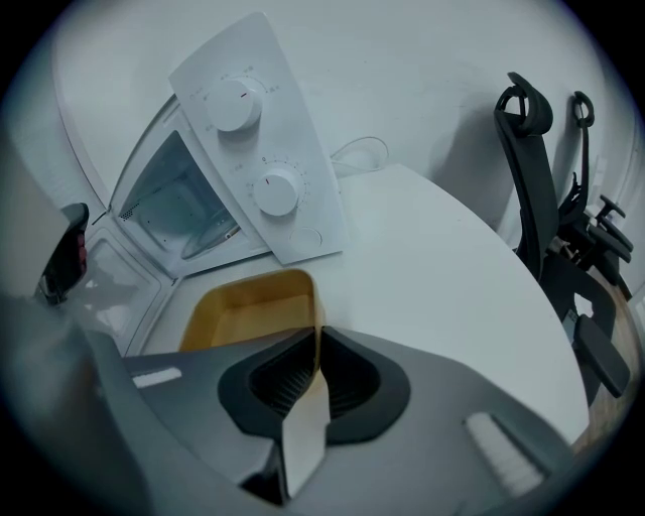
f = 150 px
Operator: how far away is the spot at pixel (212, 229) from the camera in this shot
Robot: 32.8 centimeters
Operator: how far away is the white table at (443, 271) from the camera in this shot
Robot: 14.1 centimeters
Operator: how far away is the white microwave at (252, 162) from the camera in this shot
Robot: 11.4 centimeters
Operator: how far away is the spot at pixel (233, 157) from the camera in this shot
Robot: 10.9 centimeters
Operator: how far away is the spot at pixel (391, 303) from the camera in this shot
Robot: 13.9 centimeters
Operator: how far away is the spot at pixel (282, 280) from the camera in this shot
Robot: 14.6 centimeters
